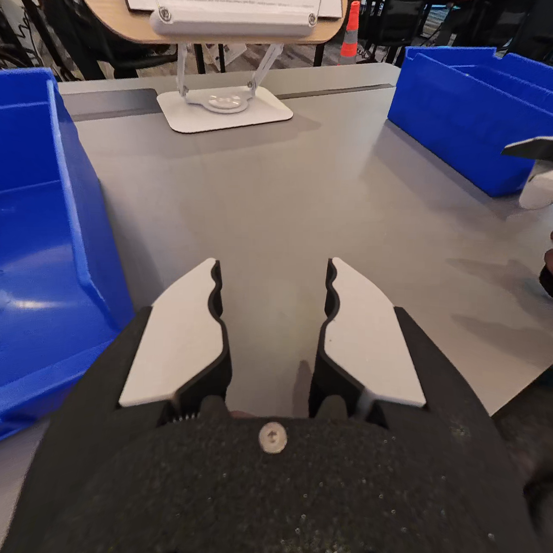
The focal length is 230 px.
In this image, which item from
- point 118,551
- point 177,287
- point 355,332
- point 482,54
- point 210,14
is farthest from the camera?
point 482,54

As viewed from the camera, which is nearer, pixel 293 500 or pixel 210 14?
pixel 293 500

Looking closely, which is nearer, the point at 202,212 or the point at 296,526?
the point at 296,526

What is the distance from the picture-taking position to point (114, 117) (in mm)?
389

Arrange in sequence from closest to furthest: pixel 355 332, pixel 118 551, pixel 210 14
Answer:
pixel 118 551, pixel 355 332, pixel 210 14

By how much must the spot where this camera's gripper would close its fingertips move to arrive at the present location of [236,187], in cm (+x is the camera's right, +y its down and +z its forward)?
(-5.2, -10.9, 16.4)

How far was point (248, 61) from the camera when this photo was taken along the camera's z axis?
2.863m

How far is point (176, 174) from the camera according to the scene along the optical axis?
31.3cm

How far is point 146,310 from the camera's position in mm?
89

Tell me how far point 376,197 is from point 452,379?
0.298 m

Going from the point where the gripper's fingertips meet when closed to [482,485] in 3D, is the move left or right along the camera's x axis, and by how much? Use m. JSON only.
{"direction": "right", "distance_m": 0.042}

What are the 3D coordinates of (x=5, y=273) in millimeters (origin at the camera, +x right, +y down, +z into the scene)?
(-243, -3, 208)

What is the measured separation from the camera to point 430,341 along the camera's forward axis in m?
0.075

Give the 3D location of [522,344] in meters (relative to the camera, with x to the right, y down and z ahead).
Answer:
(0.220, 0.061, 0.207)

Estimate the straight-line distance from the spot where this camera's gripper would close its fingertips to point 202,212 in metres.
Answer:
0.170

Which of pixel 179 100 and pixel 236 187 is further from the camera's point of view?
pixel 179 100

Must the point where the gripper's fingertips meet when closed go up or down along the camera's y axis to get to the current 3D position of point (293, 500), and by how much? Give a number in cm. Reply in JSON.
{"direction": "down", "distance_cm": 4.9}

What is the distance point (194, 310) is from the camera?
8.8 centimetres

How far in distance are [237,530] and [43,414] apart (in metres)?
0.170

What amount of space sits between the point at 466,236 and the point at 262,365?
290 mm

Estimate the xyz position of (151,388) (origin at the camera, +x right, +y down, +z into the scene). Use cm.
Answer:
(-3.4, 3.0, 6.2)

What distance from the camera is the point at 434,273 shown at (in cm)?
24.7

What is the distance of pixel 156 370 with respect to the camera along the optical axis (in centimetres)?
6.7

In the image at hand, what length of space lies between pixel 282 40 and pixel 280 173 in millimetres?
186

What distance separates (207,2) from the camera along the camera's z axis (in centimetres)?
27.4

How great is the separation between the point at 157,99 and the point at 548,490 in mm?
713

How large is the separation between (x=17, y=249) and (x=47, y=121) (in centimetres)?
13.9
